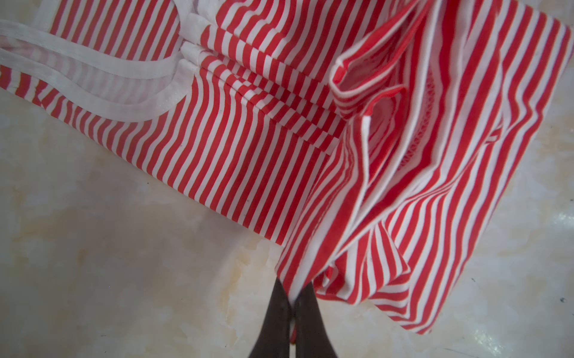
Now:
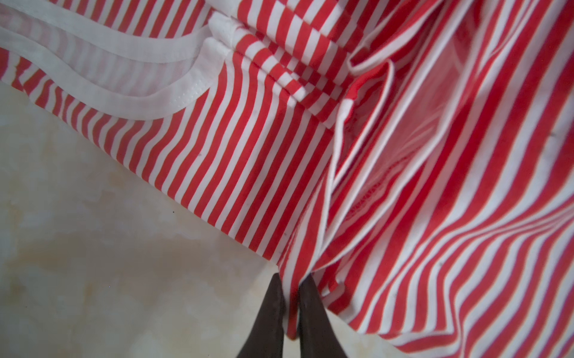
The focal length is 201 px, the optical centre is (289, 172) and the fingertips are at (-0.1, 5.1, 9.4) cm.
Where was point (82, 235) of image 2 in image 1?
[76, 210]
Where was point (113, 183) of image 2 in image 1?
[99, 164]
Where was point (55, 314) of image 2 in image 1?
[53, 278]
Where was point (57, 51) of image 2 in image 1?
[68, 74]
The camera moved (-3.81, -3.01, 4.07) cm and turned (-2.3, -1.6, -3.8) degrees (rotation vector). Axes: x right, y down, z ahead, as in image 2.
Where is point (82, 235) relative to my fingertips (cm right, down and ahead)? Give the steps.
In image 1: (76, 210)
Lens distortion: small
Corrected for the turn = (76, 210) rotated by (2.3, 1.6, 3.8) degrees = (87, 187)
Disparity in y = 187 - 235 = -48 px
Pixels from centre = 187 - 172 = 15 px
Depth = (focal length · move down - pixels from centre · move ahead) / disparity = (201 · (-3.01) - 15 · 4.07) / (-48) = (-605.01 - 61.05) / (-48) = -666.06 / (-48) = 13.9 cm
Right of the camera ≈ -14.3 cm
Down from the camera ≈ 4.1 cm
From the fingertips = (right, down, depth) - fingertips = (-14.3, 4.1, 13.9) - (-0.1, 5.1, 9.4) = (-14.2, -1.0, 4.5) cm
Between the fingers? no
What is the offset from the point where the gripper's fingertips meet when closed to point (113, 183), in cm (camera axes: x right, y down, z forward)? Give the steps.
In image 1: (99, 164)
Lens distortion: small
Corrected for the turn = (99, 164) rotated by (2.3, 1.6, 3.8) degrees = (110, 144)
Disparity in y = 144 - 183 = -39 px
Pixels from centre = 144 - 172 = -28 px
Depth = (focal length · move down - pixels from centre · move ahead) / disparity = (201 · (-3.01) - (-28) · 4.07) / (-39) = (-605.01 - (-113.96)) / (-39) = -491.05 / (-39) = 12.6 cm
Right of the camera = (x - centre x) · depth / focal length = (113 - 289) · 12.6 / 201 = -11.0 cm
Down from the camera = (y - centre y) · depth / focal length = (183 - 172) · 12.6 / 201 = 0.7 cm
From the fingertips = (right, down, depth) - fingertips = (-11.0, 0.7, 12.6) - (-0.1, 5.1, 9.4) = (-10.9, -4.4, 3.2) cm
Between the fingers? no
